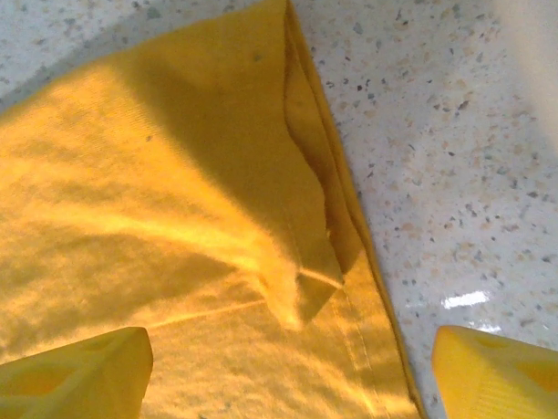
- Tell me the distance between the camera and point (269, 356). (in m) No need to be exact. Tell me briefly.
- Looks like 0.16 m.
- Say the depth of point (458, 143). (in m) No need to be exact. Tell me briefly.
- 0.12 m or so.
- Tell me the distance from the viewpoint to point (545, 96). (in m) No need to be exact. Tell me briefly.
- Around 0.11 m.
- How far back from the lens is point (518, 294) (m)? No need to be exact. Tell me briefly.
- Somewhere near 0.13 m.
- Camera-to-point (225, 287) range (m)? No need to be exact. Tell me briefly.
- Somewhere near 0.15 m.
- Estimate how far point (154, 89) lies from point (103, 17) in the physical scene. (in m) No need to be exact. Tell me briefly.
- Looks like 0.05 m.
- Could you tell me how far apart point (545, 96) and point (225, 287) really are (m)? No need to be exact. Tell me briefly.
- Roughly 0.13 m in a straight line.
